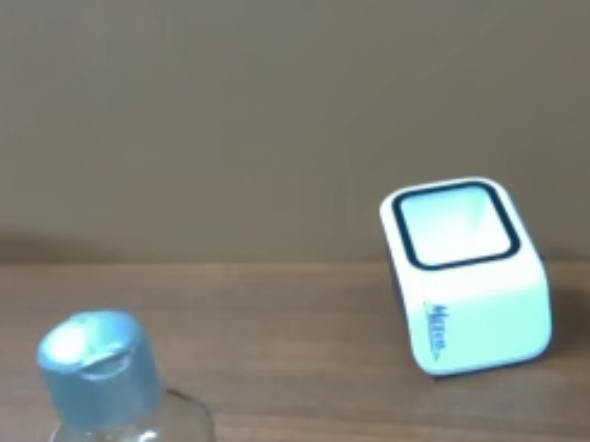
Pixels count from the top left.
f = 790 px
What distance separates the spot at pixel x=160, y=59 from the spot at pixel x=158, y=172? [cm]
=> 10.2 centimetres.
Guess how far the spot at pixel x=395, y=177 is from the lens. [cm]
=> 63.7 centimetres.
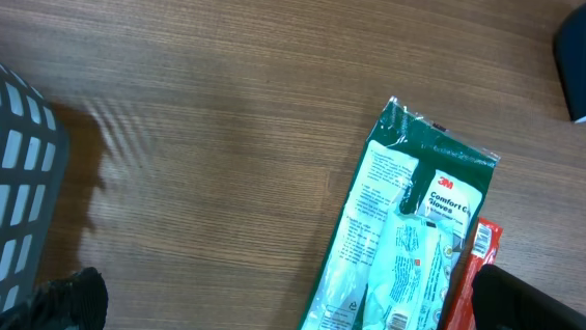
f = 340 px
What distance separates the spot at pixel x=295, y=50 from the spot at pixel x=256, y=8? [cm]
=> 5.5 centimetres.
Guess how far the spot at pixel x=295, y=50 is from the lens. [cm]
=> 33.4 centimetres.
